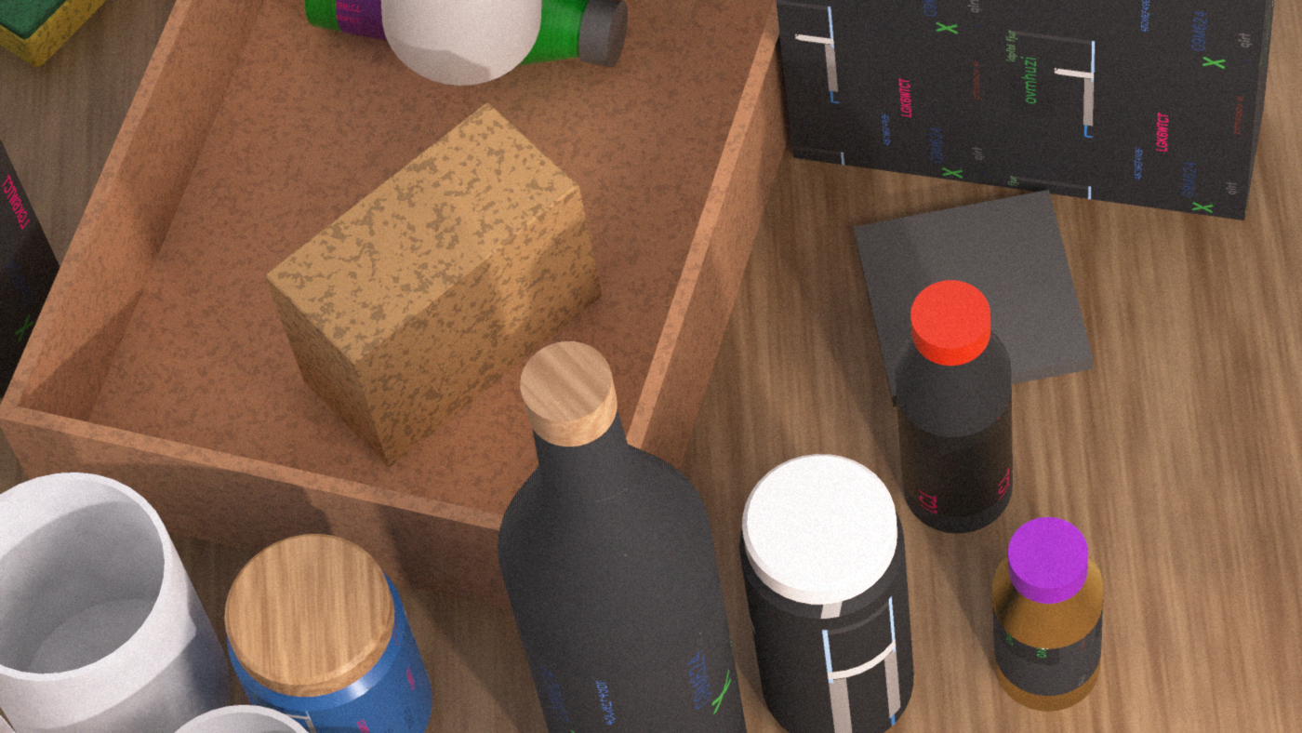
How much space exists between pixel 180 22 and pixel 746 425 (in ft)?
0.99

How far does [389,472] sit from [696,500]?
0.27 metres

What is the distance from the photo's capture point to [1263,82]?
1457mm

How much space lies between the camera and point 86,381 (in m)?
1.48

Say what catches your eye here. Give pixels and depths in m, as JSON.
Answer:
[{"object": "bottle", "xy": [954, 411], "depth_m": 1.338}]

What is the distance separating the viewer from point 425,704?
1.39 meters

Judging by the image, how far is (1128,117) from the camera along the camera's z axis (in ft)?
4.71

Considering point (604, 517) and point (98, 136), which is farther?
point (98, 136)

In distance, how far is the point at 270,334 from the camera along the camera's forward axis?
150.0cm

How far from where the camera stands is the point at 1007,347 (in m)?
1.45

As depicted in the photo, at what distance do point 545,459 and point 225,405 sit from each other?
36.2 centimetres

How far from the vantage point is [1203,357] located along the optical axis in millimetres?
1454

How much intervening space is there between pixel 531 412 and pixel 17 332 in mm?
431

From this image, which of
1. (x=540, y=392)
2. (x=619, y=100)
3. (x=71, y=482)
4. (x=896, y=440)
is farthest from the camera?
(x=619, y=100)

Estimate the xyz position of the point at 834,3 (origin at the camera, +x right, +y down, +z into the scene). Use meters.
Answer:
(0.075, -0.148, 1.412)

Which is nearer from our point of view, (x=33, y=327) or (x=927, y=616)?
(x=927, y=616)

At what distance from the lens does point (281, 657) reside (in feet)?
4.32

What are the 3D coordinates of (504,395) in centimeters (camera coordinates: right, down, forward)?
(-6.2, 1.2, 147.3)
